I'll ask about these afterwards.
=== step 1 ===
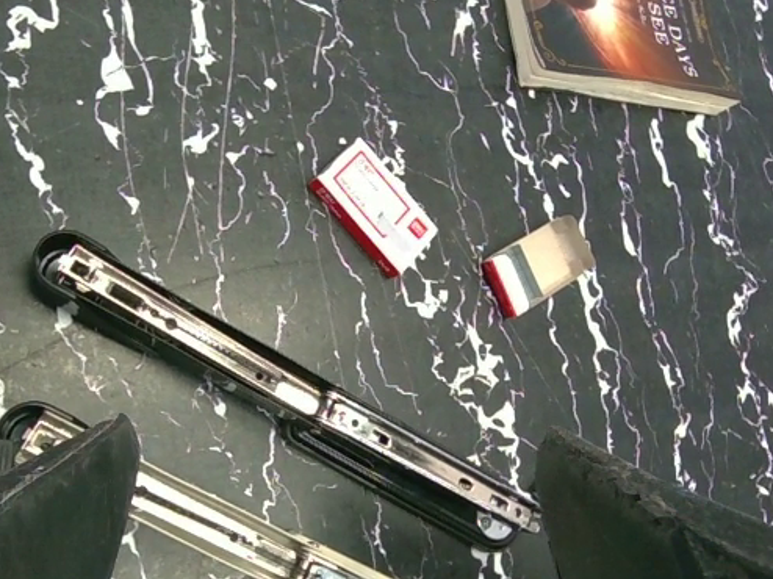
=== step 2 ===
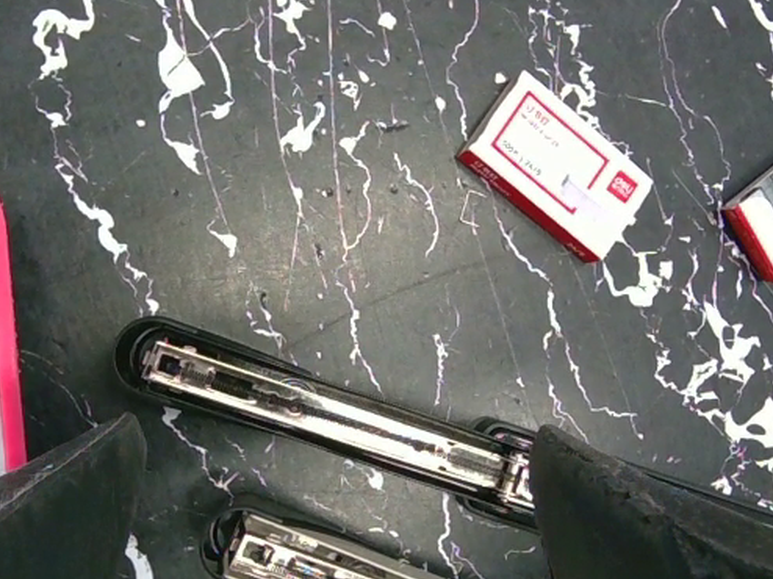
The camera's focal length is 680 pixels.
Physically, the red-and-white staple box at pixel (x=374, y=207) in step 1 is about 2.7 inches in length.
